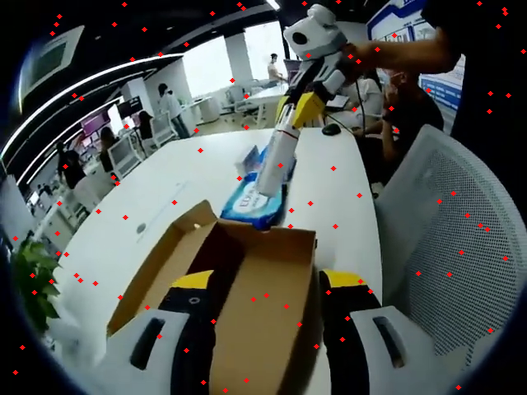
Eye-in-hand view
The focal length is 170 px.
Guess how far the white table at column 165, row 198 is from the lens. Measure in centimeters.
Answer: around 50.5 cm
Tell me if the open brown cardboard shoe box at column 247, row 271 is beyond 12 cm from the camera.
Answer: yes
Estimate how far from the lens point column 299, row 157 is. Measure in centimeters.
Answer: around 56.1 cm
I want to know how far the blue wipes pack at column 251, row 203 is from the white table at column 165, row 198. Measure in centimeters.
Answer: around 34.0 cm
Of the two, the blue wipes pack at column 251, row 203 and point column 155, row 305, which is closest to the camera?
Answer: point column 155, row 305
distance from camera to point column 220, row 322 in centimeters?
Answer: around 20.9 cm
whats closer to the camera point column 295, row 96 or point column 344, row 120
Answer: point column 295, row 96
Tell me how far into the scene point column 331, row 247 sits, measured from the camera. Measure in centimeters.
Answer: around 29.2 cm
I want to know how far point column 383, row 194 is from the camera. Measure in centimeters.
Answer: around 33.5 cm
